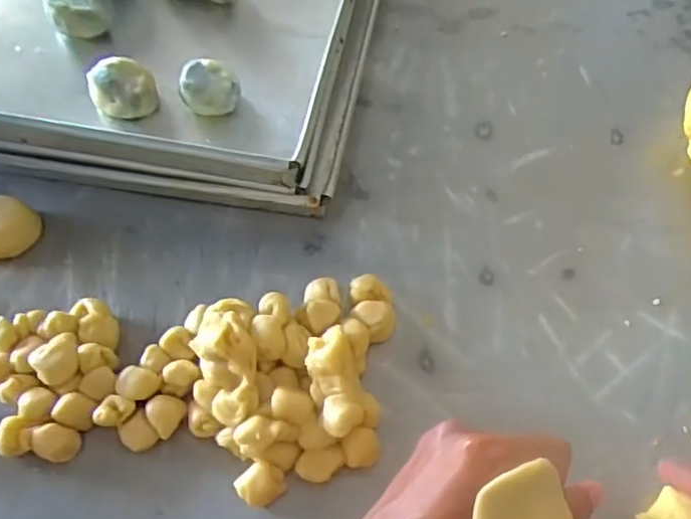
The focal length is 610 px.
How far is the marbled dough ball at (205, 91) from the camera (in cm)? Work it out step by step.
Opposite edges: (178, 87), (240, 87)
True size ≈ 4.1 cm
Size in the image = 240 − 178 = 62 px
Distance = focal length × true size / size in the image = 610 × 4.1 / 62 = 40.3 cm
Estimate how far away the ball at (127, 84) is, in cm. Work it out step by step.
Opposite edges: (87, 89), (157, 89)
True size ≈ 4.6 cm
Size in the image = 157 − 87 = 70 px
Distance = focal length × true size / size in the image = 610 × 4.6 / 70 = 40.1 cm
